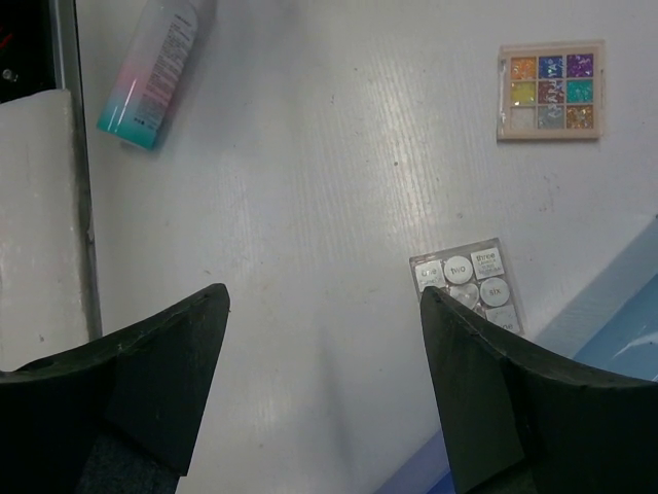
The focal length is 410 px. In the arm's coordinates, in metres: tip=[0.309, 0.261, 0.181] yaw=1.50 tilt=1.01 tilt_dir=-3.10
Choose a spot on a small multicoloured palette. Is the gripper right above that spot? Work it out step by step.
Small multicoloured palette: at (551, 82)
Where the gripper would land: (369, 295)
Offset right in the image: about 0.136 m
Offset up in the image: about 0.155 m
Image right, in the arm's axes = (cos(yaw), sin(yaw)) = (cos(1.50), sin(1.50)) = (0.071, 0.997)
Image up, in the arm's axes = (-sin(yaw), cos(yaw)) = (-0.997, 0.071)
Move = offset right * image right + offset up * image up = 0.136 * (0.071, 0.997) + 0.155 * (-0.997, 0.071) = (-0.145, 0.147) m
Target = tip + move = (0.309, 0.261) + (-0.145, 0.147) = (0.164, 0.408) m
Distance to move = sqrt((-0.145)^2 + 0.147^2) = 0.206 m
Lined up (within 0.02 m)? 0.206 >= 0.02, so no
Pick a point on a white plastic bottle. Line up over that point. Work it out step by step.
White plastic bottle: at (134, 113)
Where the gripper would land: (369, 295)
Offset right in the image: about -0.187 m
Offset up in the image: about 0.146 m
Image right, in the arm's axes = (cos(yaw), sin(yaw)) = (cos(1.50), sin(1.50)) = (0.071, 0.997)
Image up, in the arm's axes = (-sin(yaw), cos(yaw)) = (-0.997, 0.071)
Move = offset right * image right + offset up * image up = -0.187 * (0.071, 0.997) + 0.146 * (-0.997, 0.071) = (-0.159, -0.176) m
Target = tip + move = (0.309, 0.261) + (-0.159, -0.176) = (0.150, 0.085) m
Distance to move = sqrt((-0.159)^2 + (-0.176)^2) = 0.237 m
Lined up before moving (within 0.02 m)? 0.237 >= 0.02, so no
